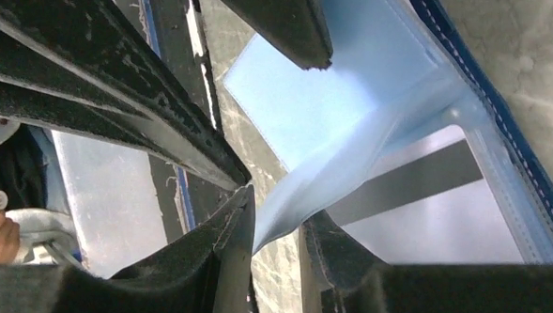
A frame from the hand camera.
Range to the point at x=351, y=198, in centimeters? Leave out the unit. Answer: 16.7
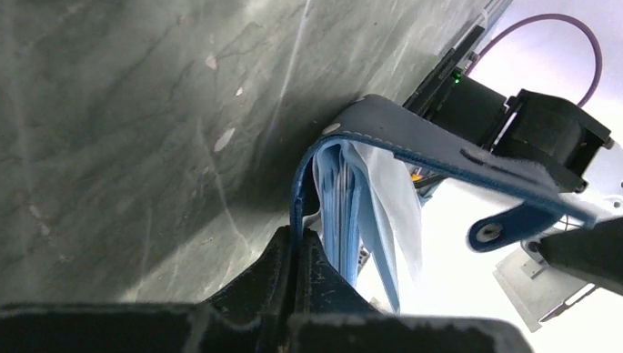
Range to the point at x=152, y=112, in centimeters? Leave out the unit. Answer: 8.4
